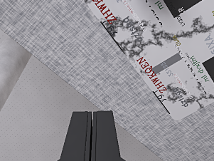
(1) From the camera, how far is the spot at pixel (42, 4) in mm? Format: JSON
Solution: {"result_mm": 426}
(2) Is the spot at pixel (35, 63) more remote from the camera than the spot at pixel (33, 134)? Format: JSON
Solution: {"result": false}
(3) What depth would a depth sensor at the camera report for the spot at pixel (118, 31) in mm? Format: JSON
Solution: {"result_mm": 453}
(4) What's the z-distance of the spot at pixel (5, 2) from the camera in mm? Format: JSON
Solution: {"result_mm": 423}
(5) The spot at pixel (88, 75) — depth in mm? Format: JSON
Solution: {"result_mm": 499}
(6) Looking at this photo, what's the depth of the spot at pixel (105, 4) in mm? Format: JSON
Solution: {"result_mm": 427}
